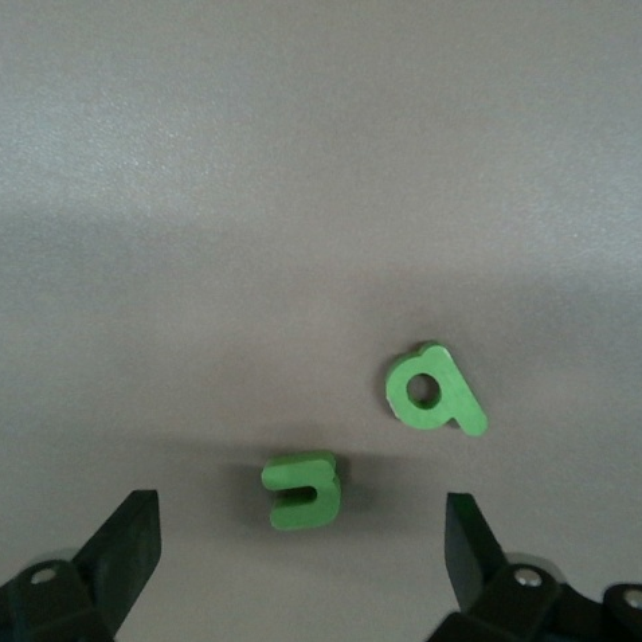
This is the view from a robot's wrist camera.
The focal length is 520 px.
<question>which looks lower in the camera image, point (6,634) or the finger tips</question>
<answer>point (6,634)</answer>
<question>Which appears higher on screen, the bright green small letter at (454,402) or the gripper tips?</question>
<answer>the bright green small letter at (454,402)</answer>
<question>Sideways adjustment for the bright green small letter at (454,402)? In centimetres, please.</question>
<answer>4.8 centimetres to the right</answer>
